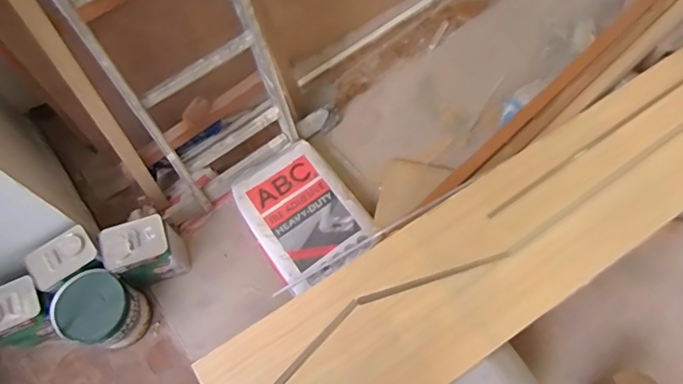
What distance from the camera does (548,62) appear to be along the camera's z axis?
168.6 cm

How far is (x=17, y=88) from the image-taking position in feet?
4.541

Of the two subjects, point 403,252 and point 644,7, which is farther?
point 644,7

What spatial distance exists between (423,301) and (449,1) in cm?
112.7

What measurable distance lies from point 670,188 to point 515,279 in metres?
0.449

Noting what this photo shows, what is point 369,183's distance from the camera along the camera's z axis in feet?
5.047

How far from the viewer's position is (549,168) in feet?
4.251

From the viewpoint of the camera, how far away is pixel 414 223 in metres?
1.293

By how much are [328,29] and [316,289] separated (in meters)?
0.914

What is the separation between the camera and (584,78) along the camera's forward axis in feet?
4.635

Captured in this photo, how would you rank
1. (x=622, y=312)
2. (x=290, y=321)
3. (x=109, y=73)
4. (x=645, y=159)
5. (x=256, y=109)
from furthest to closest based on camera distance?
(x=256, y=109), (x=622, y=312), (x=645, y=159), (x=290, y=321), (x=109, y=73)

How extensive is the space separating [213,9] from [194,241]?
646mm

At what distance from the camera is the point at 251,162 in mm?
1503

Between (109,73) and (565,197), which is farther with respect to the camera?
(565,197)

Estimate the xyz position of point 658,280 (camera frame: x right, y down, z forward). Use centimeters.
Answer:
(88.2, 24.7, 143.7)

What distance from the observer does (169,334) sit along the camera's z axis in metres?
1.411

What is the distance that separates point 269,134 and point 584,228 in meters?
0.905

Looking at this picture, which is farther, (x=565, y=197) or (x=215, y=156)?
(x=215, y=156)

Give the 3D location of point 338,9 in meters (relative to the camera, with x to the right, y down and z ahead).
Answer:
(-0.011, -0.591, 1.678)

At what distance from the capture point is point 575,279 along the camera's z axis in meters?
1.172

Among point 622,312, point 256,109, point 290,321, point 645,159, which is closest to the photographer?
point 290,321

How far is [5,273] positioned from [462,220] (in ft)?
3.670

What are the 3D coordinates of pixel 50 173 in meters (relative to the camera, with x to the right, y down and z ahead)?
(-0.868, -0.056, 1.540)
